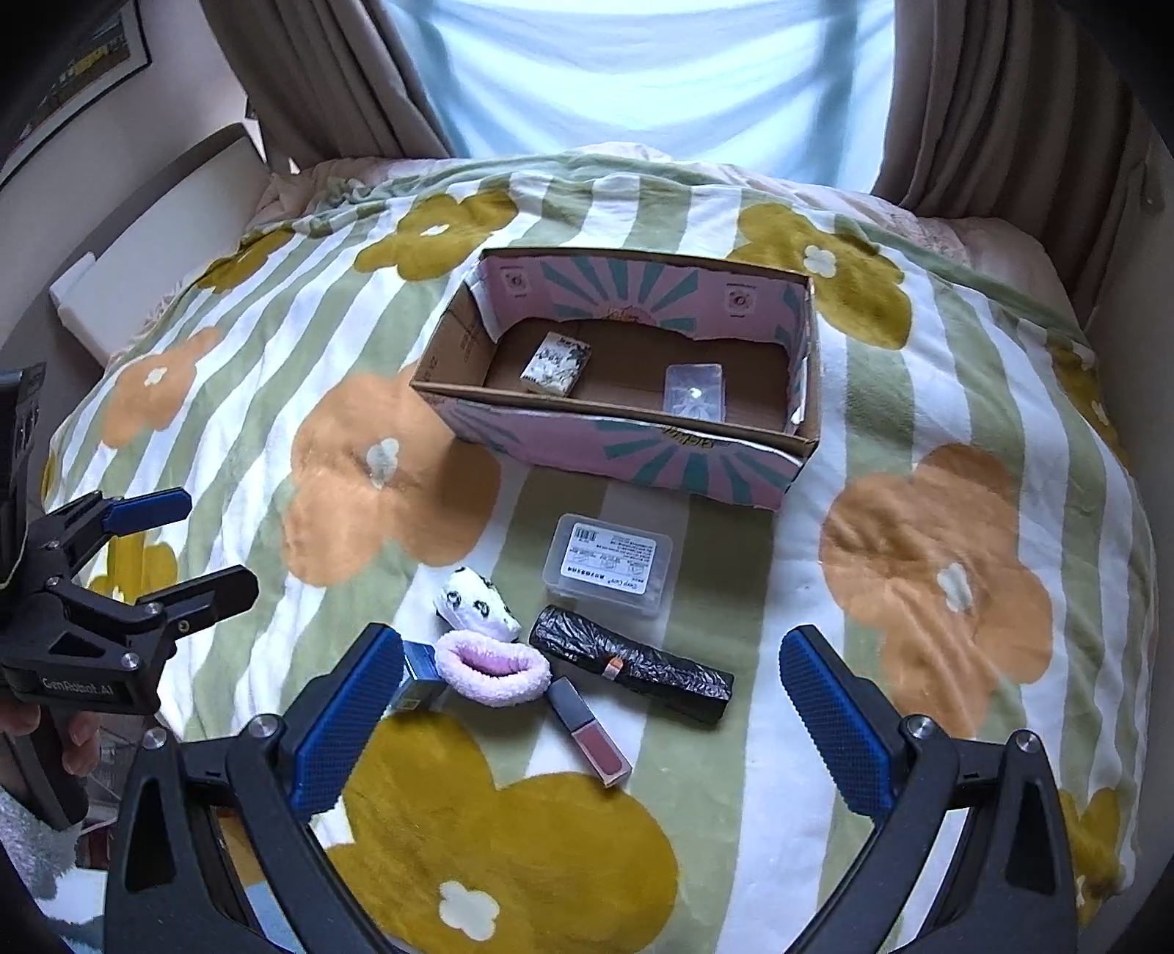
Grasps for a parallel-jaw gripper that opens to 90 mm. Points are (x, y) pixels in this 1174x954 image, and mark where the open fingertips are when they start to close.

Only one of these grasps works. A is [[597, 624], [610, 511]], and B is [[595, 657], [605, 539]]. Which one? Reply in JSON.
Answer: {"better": "A", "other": "finger_hits_object"}

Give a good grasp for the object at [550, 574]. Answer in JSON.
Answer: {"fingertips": [[596, 617], [621, 520]]}

